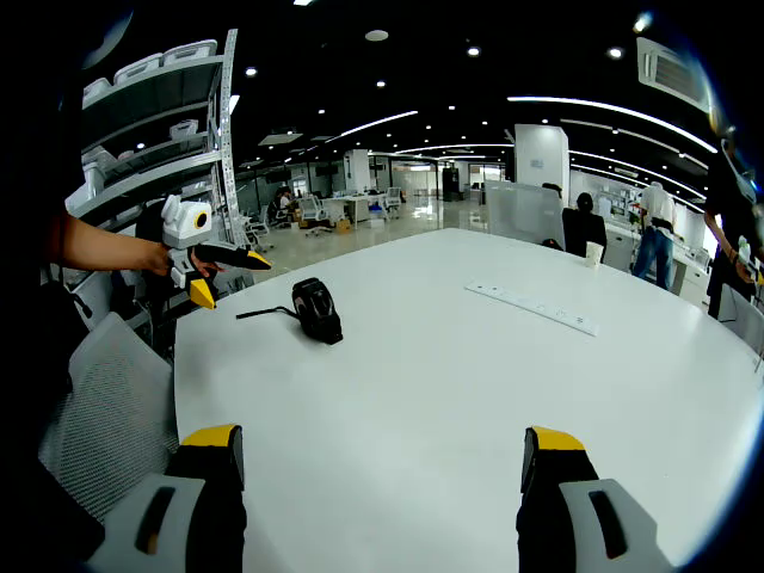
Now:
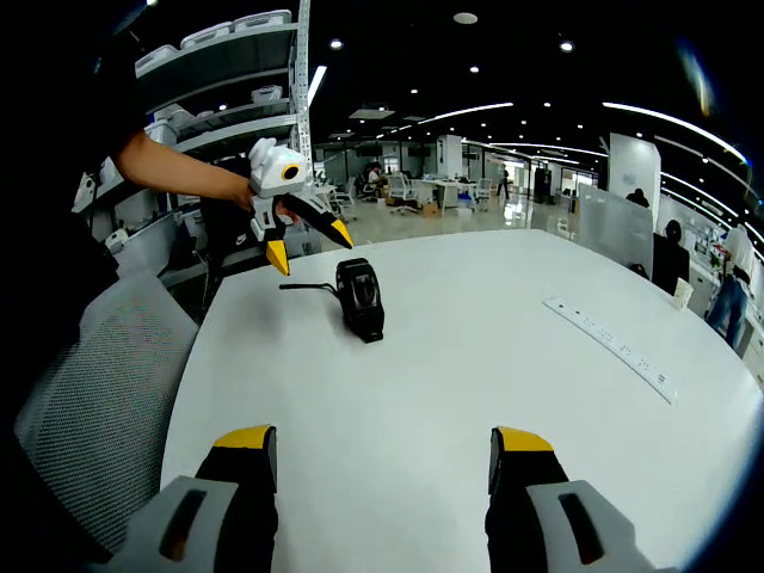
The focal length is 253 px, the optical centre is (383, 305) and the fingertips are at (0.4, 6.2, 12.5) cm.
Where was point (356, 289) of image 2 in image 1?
[315, 302]
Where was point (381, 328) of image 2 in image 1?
[340, 331]
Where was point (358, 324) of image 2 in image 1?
[321, 330]
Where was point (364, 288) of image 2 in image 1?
[322, 300]
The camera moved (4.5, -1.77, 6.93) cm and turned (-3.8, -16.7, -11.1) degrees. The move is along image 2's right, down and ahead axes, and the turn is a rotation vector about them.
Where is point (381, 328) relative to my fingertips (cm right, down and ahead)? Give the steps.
Match in image 1: (340, 331)
Lens distortion: small
With the camera's turn undone = (340, 331) rotated by (3.8, 16.7, 11.1) degrees = (411, 312)
Shift in x = 411 - 381 = 30 px
Pixels from centre = 411 - 383 = 28 px
Depth = (focal length · move right - pixels from centre · move ahead) / shift = (253 · 4.5 - 28 · 6.93) / 30 = (1138.5 - 194.04) / 30 = 944.46 / 30 = 31.5 cm
Right of the camera = (x - centre x) · depth / focal length = (381 - 383) · 31.5 / 253 = -0.2 cm
Down from the camera = (y - centre y) · depth / focal length = (328 - 305) · 31.5 / 253 = 2.9 cm
Offset = (right, down, depth) - fingertips = (-0.2, 2.9, 31.5) - (0.4, 6.2, 12.5) = (-0.6, -3.3, 19.0) cm
Between the fingers? no
